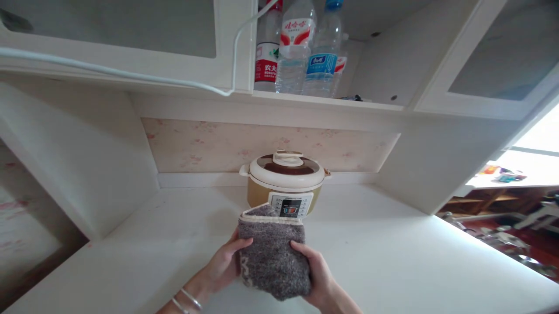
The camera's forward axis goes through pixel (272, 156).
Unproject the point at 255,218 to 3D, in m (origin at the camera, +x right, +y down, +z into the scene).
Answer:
(-0.039, 0.190, 0.312)

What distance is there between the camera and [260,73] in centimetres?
30.5

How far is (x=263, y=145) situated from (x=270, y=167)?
23.9cm

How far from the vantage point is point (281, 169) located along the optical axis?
0.418 meters

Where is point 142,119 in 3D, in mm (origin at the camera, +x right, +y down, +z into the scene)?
(-478, -179, 498)

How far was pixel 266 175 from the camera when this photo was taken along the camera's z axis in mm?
400

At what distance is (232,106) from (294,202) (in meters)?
0.451

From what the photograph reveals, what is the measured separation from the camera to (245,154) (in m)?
0.646

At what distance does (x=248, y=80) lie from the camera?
0.779 ft

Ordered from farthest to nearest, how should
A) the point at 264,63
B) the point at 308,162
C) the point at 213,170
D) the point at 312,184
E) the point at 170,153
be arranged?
the point at 213,170 > the point at 170,153 > the point at 308,162 > the point at 312,184 > the point at 264,63

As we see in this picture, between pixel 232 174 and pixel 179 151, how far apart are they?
0.946 ft

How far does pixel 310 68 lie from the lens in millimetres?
299

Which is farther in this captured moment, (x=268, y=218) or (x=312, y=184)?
(x=312, y=184)

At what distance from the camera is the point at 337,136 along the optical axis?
684 millimetres

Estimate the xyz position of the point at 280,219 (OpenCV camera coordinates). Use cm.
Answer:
(2.1, 20.4, 32.9)

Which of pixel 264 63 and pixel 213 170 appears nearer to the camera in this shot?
pixel 264 63

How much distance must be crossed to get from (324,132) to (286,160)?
0.326m

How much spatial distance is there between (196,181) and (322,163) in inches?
26.97

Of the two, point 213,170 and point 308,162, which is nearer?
point 308,162

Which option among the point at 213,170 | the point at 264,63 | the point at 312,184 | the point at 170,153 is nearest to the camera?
the point at 264,63

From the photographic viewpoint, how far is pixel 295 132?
2.085 feet

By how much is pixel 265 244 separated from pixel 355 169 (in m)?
0.767

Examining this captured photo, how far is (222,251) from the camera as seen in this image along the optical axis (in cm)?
27.5
